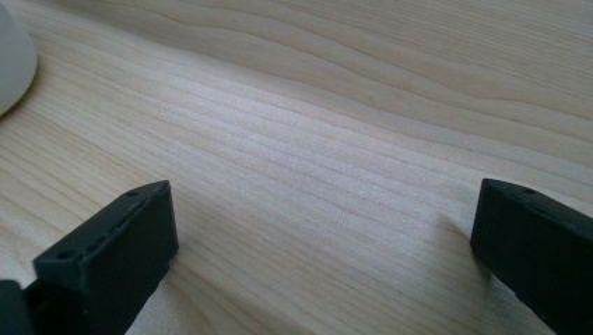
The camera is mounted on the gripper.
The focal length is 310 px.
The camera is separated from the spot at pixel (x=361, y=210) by ten centimetres.
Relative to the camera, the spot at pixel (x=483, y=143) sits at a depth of eleven centimetres.
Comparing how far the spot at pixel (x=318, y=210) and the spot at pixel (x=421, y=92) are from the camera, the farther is the spot at pixel (x=421, y=92).
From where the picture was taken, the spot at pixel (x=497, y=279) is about nine centimetres away.
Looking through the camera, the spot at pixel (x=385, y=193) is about eleven centimetres away.
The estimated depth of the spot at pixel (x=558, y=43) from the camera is fourteen centimetres.
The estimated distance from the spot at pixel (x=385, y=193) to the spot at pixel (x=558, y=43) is twelve centimetres.
